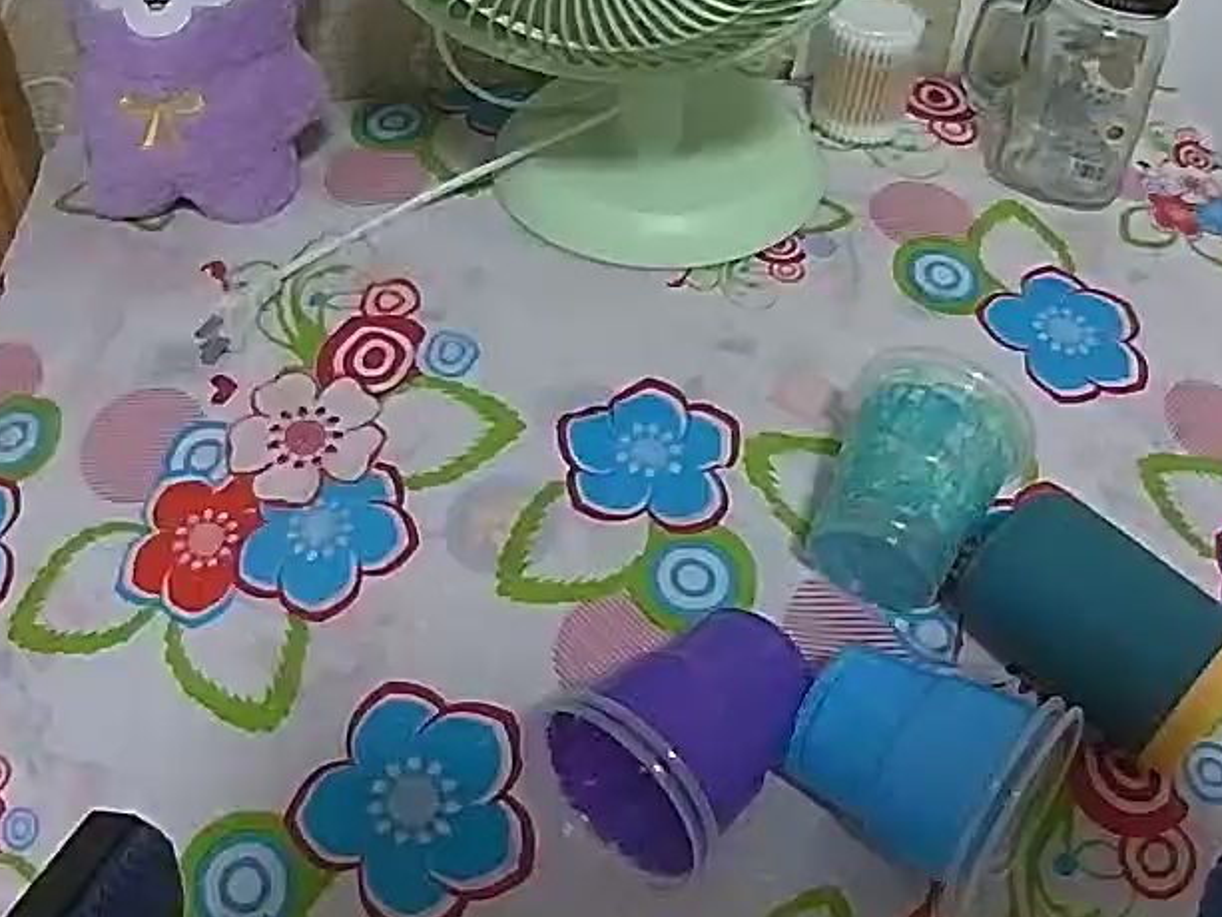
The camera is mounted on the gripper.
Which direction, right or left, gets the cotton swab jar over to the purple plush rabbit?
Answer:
left
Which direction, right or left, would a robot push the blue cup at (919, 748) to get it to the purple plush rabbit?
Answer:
left
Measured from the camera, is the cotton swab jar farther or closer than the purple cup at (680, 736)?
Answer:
farther
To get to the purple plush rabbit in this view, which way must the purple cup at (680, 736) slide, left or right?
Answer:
left
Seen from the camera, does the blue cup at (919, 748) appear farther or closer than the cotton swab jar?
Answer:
closer
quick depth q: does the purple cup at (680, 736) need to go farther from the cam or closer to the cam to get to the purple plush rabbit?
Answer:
farther
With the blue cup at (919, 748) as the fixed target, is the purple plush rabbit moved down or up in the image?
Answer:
down
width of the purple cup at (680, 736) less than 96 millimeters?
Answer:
yes
